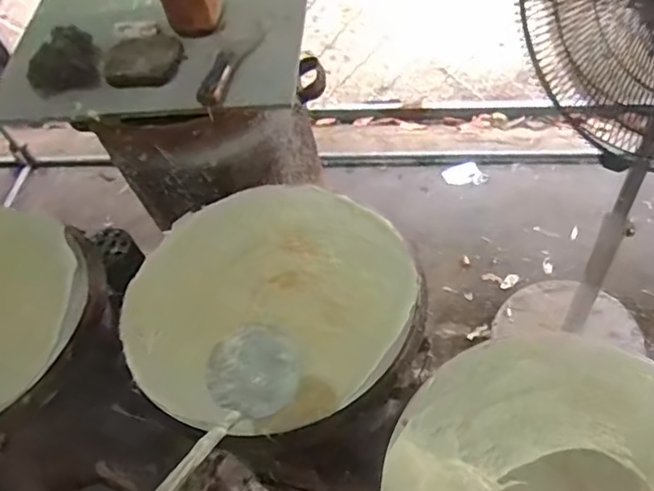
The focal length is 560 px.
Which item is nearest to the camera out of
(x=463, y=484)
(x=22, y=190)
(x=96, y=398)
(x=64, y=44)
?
(x=463, y=484)

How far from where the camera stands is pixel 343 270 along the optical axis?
0.821 m

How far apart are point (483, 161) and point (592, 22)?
1203mm

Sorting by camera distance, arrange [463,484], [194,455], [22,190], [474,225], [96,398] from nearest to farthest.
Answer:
[194,455] < [463,484] < [96,398] < [474,225] < [22,190]

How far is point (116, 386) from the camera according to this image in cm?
90.5

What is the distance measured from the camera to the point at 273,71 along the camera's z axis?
95.5 centimetres

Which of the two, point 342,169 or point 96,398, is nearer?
point 96,398

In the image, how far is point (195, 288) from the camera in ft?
2.719

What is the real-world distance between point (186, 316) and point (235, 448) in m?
0.220

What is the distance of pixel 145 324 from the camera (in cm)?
78.9

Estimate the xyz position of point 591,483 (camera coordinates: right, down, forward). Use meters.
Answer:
(0.284, 0.254, 0.532)

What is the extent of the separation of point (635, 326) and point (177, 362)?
1.276 meters

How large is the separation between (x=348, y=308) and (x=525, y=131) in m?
1.673

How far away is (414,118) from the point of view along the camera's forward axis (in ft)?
7.843

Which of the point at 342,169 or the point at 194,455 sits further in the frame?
the point at 342,169

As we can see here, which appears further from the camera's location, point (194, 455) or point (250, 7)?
point (250, 7)

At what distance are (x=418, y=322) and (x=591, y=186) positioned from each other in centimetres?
138.1

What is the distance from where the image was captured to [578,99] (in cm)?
92.7

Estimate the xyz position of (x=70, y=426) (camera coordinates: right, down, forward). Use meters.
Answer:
(-0.402, 0.295, 0.931)

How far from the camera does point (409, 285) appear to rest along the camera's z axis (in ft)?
2.468

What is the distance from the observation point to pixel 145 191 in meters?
1.080

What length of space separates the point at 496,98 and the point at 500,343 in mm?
1977

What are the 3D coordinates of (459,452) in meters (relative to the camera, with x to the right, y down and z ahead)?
(0.149, 0.233, 0.584)
